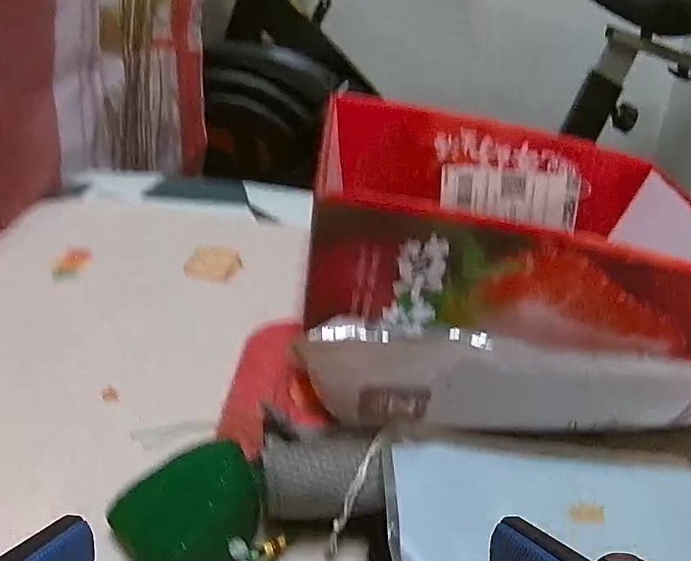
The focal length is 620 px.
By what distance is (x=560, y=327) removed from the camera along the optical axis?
34.1 centimetres

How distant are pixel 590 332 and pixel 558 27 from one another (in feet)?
3.306

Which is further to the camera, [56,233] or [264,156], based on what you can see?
[264,156]

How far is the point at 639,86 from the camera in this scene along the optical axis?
1172mm

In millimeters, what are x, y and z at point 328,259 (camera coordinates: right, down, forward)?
(-9, -11, 325)

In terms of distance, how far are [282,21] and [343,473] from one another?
2.780 ft

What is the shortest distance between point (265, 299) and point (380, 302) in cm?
13.1

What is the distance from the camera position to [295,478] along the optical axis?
0.828 feet

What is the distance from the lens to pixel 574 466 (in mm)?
262

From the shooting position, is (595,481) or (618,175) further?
(618,175)

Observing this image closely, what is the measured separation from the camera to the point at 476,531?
0.219 m

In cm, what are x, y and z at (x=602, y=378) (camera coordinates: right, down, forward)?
(11.2, 3.9, 25.0)

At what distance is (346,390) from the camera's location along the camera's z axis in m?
0.253

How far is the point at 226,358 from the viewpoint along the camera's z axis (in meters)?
0.381

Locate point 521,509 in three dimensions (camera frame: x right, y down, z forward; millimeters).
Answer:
(74, 91, 233)

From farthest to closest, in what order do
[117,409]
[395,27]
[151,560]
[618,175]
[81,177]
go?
[395,27]
[81,177]
[618,175]
[117,409]
[151,560]

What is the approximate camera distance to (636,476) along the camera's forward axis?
263 mm

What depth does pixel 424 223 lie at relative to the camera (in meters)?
0.313

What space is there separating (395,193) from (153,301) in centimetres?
22.8

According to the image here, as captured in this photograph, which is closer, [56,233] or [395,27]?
[56,233]

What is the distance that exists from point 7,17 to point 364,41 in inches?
34.60

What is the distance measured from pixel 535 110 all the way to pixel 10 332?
1.118m

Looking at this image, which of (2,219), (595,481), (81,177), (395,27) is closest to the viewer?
(595,481)
